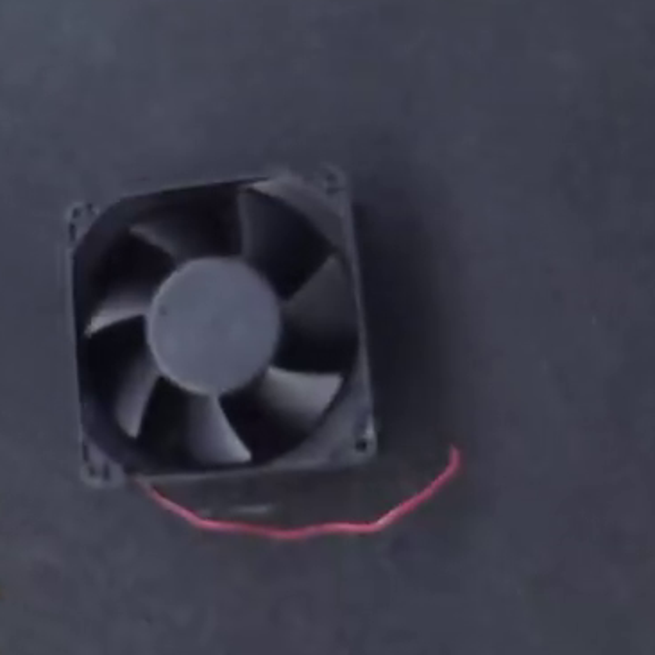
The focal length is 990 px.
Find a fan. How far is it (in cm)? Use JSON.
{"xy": [222, 328], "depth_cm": 30.1}
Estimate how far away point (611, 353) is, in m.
0.324
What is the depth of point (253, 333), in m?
0.300
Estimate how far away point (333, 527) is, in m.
0.321
